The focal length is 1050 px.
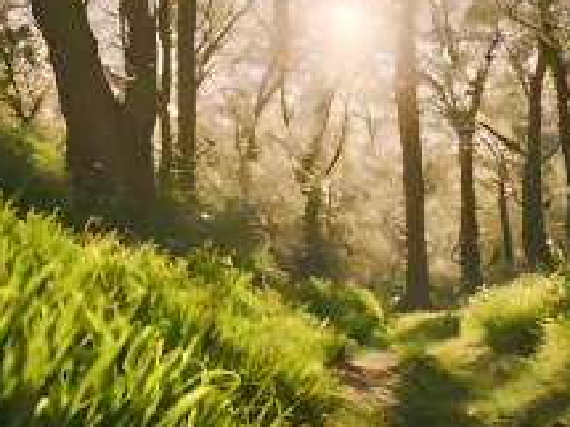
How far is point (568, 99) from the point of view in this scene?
97.4ft

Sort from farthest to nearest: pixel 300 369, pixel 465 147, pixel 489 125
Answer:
1. pixel 489 125
2. pixel 465 147
3. pixel 300 369

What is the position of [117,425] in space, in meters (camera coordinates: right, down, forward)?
(-0.52, 0.66, 3.24)

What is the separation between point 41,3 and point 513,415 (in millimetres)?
6187

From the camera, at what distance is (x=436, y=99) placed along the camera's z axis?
37.1m

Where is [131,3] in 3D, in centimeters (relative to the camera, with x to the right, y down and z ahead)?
(-184, -248, 1292)

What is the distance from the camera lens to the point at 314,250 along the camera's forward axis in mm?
34108

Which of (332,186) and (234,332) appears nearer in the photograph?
(234,332)

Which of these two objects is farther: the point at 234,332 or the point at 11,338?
the point at 234,332

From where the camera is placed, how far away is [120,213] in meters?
10.0

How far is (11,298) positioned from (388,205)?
215 ft

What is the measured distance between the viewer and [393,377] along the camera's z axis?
8.55 meters

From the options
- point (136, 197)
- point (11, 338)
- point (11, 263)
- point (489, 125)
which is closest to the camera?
point (11, 338)

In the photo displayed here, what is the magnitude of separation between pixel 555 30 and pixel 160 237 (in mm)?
15921

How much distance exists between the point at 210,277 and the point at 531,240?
78.7 ft

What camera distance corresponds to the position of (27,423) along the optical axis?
3.01 m

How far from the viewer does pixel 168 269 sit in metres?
7.34

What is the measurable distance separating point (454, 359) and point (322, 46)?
2788 cm

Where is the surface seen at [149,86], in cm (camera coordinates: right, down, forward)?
(-159, -148, 1260)

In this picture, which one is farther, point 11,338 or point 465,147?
point 465,147

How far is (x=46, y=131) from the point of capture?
1602 centimetres

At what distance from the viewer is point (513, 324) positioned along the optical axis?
1022 cm

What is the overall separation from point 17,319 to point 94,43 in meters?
7.35
